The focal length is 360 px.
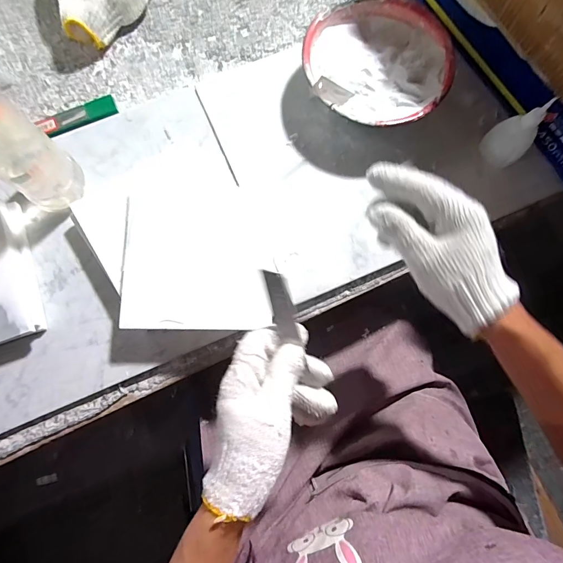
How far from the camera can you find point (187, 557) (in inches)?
9.61

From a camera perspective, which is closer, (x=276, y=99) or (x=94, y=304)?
(x=94, y=304)

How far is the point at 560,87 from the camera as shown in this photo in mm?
378

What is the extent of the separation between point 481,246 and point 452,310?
52 mm

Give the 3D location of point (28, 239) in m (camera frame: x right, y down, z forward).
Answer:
(-0.287, -0.047, 0.412)

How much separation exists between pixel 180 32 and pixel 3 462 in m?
0.56

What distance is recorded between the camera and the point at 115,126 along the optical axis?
1.462 feet

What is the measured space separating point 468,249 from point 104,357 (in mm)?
370

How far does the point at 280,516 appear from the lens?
376mm

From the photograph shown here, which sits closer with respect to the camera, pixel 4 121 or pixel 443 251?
pixel 443 251

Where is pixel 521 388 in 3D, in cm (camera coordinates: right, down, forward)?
(20.1, 8.9, 29.6)

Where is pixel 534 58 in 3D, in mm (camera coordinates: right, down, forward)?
(265, -234, 385)

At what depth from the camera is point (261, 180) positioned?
17.17 inches

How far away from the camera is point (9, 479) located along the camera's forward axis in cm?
114.5

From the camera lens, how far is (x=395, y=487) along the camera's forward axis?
33.3 cm

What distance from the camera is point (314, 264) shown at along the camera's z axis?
416 mm

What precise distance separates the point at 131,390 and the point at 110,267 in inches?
5.45

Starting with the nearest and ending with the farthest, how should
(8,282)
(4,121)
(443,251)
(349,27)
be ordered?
(443,251), (4,121), (8,282), (349,27)

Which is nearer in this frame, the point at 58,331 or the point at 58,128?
the point at 58,331

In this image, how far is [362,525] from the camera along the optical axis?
24.9cm

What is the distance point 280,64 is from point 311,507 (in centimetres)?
51.6

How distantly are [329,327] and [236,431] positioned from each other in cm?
29.1

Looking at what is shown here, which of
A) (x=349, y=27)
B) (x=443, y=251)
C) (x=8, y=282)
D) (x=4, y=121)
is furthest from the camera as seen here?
(x=349, y=27)
